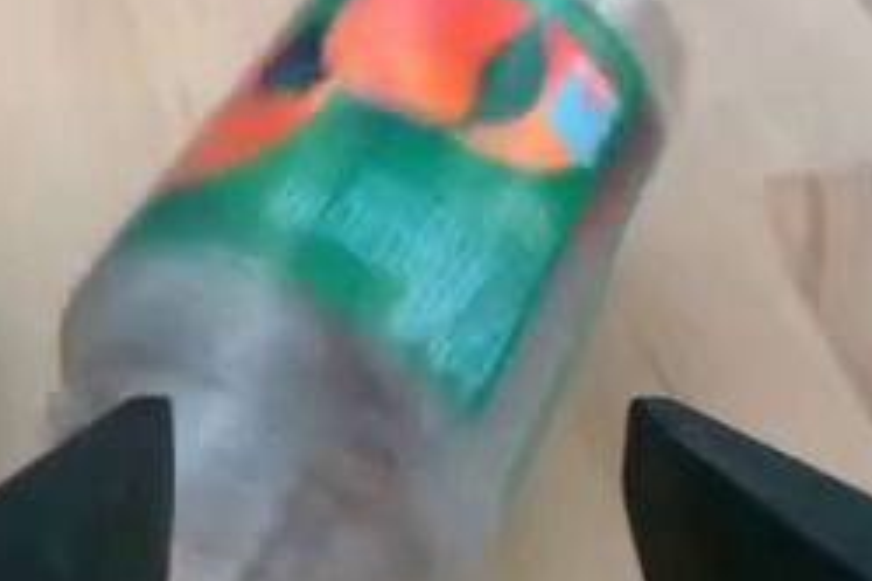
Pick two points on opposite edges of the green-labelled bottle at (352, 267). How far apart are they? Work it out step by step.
Real size ≈ 6.1 cm
Edge pixels: (191, 141), (547, 419)
Size in pixels = √((547 - 191)² + (419 - 141)²) = 452 px
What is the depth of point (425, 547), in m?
0.146
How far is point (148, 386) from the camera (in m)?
0.144
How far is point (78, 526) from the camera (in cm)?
7.6
